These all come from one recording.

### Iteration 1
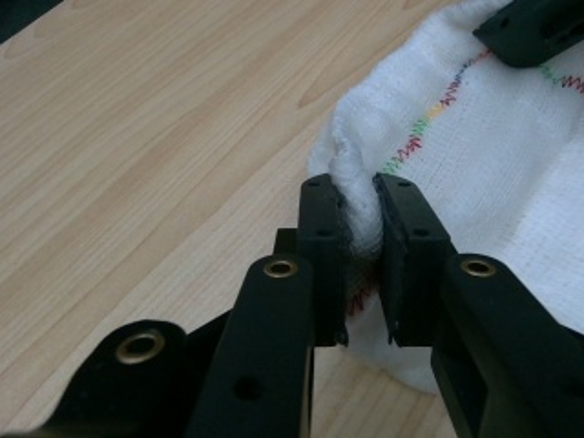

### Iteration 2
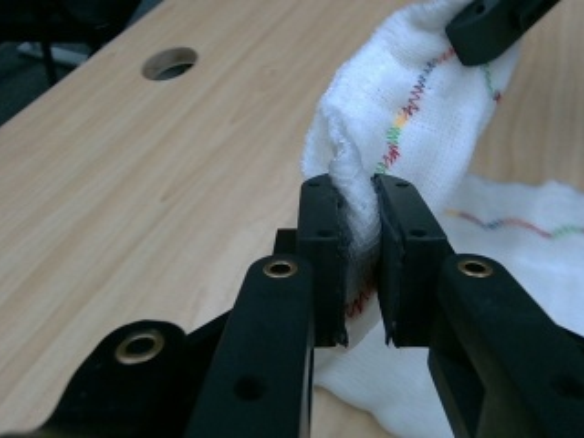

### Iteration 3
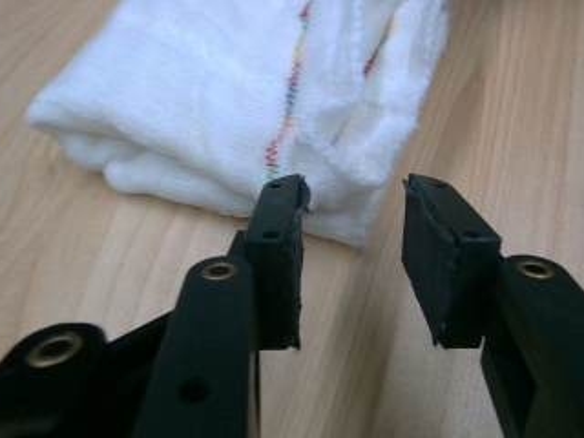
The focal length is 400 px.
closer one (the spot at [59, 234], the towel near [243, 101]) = the towel near [243, 101]
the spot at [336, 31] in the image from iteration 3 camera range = 12 cm
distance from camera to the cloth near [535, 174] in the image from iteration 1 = 12 cm
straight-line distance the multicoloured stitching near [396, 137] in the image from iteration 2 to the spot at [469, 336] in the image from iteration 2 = 7 cm
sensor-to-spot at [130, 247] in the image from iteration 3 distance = 15 cm
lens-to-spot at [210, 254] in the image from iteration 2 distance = 23 cm
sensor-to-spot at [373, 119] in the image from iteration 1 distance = 11 cm
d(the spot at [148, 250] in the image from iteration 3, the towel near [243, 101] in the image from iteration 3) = 6 cm
